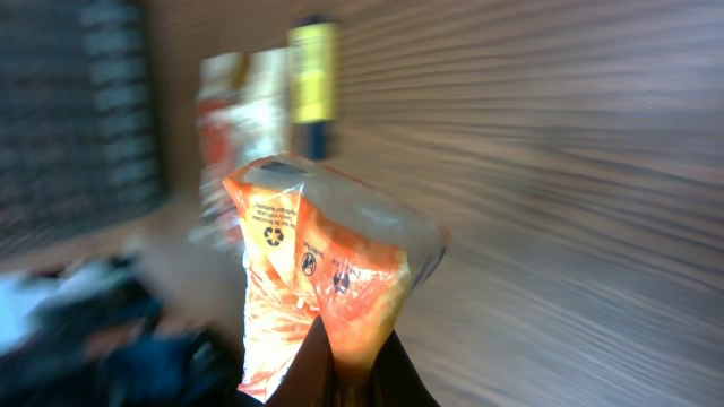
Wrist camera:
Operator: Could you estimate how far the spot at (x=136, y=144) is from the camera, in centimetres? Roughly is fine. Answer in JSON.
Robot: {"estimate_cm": 54}
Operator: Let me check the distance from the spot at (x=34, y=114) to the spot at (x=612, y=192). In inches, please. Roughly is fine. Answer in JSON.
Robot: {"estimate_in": 24}
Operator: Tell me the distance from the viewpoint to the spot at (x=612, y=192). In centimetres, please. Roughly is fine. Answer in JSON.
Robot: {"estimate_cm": 18}
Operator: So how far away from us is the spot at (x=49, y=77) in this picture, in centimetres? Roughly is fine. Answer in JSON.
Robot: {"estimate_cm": 45}
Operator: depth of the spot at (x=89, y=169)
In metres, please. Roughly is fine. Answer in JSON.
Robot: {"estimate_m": 0.51}
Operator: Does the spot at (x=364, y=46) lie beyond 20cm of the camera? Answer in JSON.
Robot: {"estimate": true}
